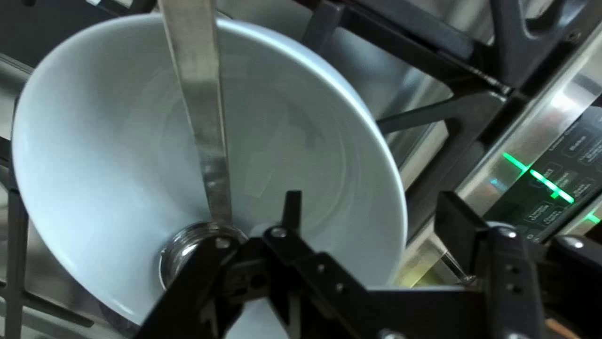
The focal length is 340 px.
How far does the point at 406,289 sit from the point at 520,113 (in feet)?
0.529

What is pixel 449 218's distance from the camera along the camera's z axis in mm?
152

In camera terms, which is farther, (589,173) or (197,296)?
(589,173)

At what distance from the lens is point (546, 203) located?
0.257 m

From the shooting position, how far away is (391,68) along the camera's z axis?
8.49 inches

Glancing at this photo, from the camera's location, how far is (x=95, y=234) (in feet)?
0.608

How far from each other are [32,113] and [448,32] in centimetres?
20.1

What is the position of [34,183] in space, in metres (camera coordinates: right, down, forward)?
(-0.124, 0.006, 0.159)

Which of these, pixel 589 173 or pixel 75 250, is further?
pixel 589 173

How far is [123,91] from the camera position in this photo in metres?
0.169

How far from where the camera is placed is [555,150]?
22.5 cm

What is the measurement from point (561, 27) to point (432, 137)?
0.272 ft

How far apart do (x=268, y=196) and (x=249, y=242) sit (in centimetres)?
9.3

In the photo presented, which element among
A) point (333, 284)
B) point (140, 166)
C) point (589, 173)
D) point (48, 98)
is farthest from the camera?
point (589, 173)

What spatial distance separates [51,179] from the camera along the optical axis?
165mm

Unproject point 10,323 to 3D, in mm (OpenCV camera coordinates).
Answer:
(-287, 150, 338)

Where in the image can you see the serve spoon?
(199,108)

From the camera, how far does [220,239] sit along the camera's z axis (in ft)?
0.378
